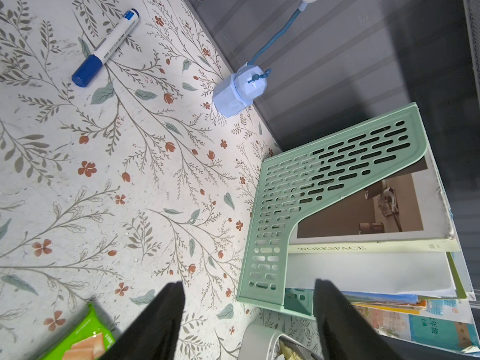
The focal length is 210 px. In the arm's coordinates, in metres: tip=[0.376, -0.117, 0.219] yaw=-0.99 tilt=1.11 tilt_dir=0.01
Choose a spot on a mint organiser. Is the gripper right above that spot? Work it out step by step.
Mint organiser: at (316, 174)
Spot straight below the gripper: (105, 276)
Error right in the picture ≈ 0.234 m
Error up in the picture ≈ 0.138 m
Picture right, in the arm's axes = (cos(yaw), sin(yaw)) = (cos(-0.99), sin(-0.99)) = (0.549, -0.836)
Picture up, in the arm's axes = (-sin(yaw), cos(yaw)) = (0.836, 0.549)
Move = error right · picture right + error up · picture up = 0.234 · (0.549, -0.836) + 0.138 · (0.836, 0.549) = (0.244, -0.120) m
New position = tip + move = (0.376, -0.117) + (0.244, -0.120) = (0.620, -0.237) m
Length of the move = √(0.244² + (-0.120)²) = 0.272 m
Lined up (within 0.02 m)? 0.272 ≥ 0.02, so no
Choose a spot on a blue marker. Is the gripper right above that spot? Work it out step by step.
Blue marker: at (96, 60)
Spot straight below the gripper: (105, 276)
Error right in the picture ≈ -0.064 m
Error up in the picture ≈ 0.220 m
Picture right, in the arm's axes = (cos(yaw), sin(yaw)) = (cos(-0.99), sin(-0.99)) = (0.549, -0.836)
Picture up, in the arm's axes = (-sin(yaw), cos(yaw)) = (0.836, 0.549)
Move = error right · picture right + error up · picture up = -0.064 · (0.549, -0.836) + 0.220 · (0.836, 0.549) = (0.149, 0.174) m
New position = tip + move = (0.376, -0.117) + (0.149, 0.174) = (0.525, 0.057) m
Length of the move = √(0.149² + 0.174²) = 0.229 m
Lined up (within 0.02 m)? 0.229 ≥ 0.02, so no
